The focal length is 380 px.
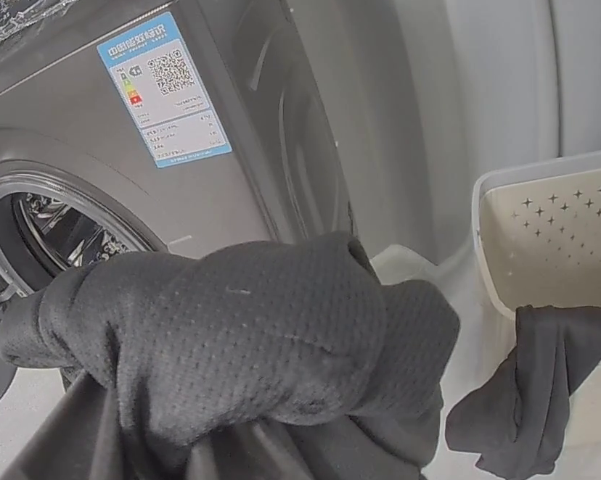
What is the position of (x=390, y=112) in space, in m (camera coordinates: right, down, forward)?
(0.188, -0.241, 0.753)

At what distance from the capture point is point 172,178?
29.2 centimetres

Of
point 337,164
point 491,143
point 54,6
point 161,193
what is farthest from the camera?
point 491,143

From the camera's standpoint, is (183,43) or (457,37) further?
(457,37)

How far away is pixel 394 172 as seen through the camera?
855 mm

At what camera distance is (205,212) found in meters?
0.315

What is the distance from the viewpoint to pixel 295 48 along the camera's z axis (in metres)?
0.498

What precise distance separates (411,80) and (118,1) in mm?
589

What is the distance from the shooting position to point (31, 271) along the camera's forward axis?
1.673 feet

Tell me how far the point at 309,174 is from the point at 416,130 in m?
0.390

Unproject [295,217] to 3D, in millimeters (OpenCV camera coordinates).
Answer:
(-5, -21, 361)

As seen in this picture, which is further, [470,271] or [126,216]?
[470,271]

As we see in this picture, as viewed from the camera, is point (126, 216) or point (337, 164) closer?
point (126, 216)

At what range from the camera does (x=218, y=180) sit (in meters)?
0.289

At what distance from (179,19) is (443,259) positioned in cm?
86.8

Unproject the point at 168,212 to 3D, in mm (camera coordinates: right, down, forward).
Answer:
(-114, -22, 322)

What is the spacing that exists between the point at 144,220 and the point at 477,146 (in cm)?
74.4

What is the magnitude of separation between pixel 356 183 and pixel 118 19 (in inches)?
27.10

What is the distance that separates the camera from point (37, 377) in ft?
2.908

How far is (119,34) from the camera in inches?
8.26

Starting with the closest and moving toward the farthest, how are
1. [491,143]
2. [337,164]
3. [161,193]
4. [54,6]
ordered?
[54,6] < [161,193] < [337,164] < [491,143]

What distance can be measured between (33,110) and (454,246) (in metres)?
0.925

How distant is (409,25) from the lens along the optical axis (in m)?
0.616
